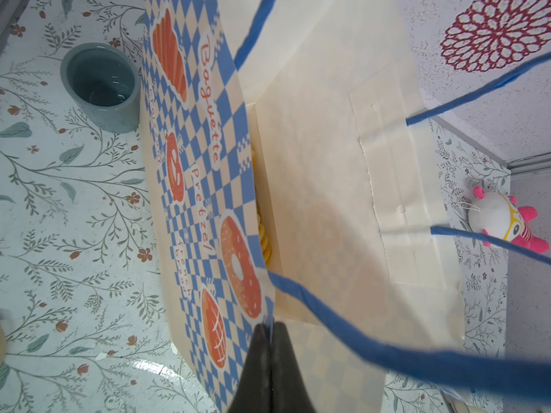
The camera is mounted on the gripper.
Depth estimate for the point at [448, 135], please. In cm, please. Roughly is fine.
61 centimeters
What's the camera depth reading for the point at [524, 241]? In cm, please. Roughly is fine.
56 centimeters
Estimate how far the point at [524, 241] lies from the point at [181, 85] in the physical scene. In cm, please. Roughly is fine.
80 centimeters
Which of the two, the point at [23, 175] or the point at [426, 65], is further from the camera?
The point at [426, 65]
What's the depth to the point at [517, 155]? In cm, please. Roughly is fine.
71 centimeters
Find the distance between the point at [181, 85] and the camera. In cm, please. Roughly is fine.
12 centimeters
Give me the depth of the point at [236, 158]. In cm, please. Roughly is fine.
8 centimeters
